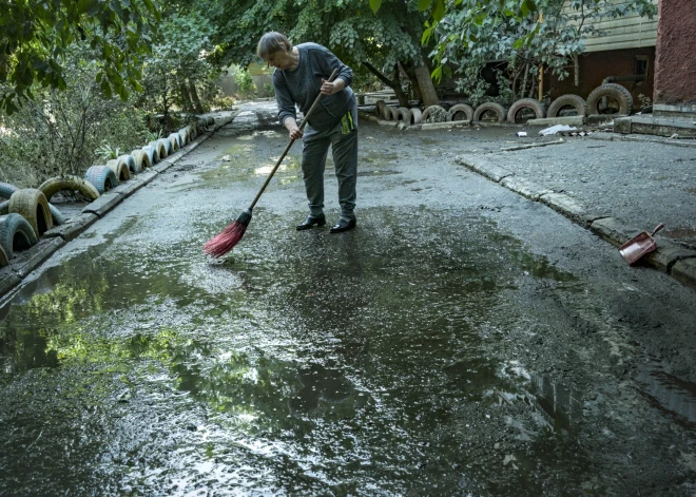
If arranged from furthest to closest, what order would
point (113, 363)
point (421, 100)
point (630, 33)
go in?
1. point (421, 100)
2. point (630, 33)
3. point (113, 363)

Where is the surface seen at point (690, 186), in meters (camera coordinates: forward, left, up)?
(6.64, -3.55, 0.64)

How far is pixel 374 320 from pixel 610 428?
5.38ft

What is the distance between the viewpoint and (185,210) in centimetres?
770

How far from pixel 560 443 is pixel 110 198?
23.0ft

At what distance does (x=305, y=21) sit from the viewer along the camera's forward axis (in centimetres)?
1567

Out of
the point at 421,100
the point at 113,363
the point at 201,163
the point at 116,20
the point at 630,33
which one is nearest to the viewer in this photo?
the point at 113,363

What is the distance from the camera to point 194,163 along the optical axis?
12297 millimetres

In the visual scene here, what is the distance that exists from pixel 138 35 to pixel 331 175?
5259 mm

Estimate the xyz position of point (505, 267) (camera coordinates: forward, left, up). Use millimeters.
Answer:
(4828, -1188, -143)

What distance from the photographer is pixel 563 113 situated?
15570 mm

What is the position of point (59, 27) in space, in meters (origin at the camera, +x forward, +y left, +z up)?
(3.94, 1.77, 1.36)

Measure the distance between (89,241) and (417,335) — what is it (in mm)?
4200

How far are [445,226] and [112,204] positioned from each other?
4.41 meters

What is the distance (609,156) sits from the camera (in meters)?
8.85

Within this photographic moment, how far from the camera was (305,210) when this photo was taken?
722 cm

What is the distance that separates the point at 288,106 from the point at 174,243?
1.72 metres

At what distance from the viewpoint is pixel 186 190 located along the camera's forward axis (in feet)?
30.1

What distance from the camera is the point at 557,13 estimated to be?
44.5 ft

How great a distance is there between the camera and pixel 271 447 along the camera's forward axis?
2.66 m

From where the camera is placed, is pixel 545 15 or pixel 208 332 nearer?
pixel 208 332

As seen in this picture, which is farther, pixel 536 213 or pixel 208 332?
pixel 536 213

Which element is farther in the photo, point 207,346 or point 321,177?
point 321,177
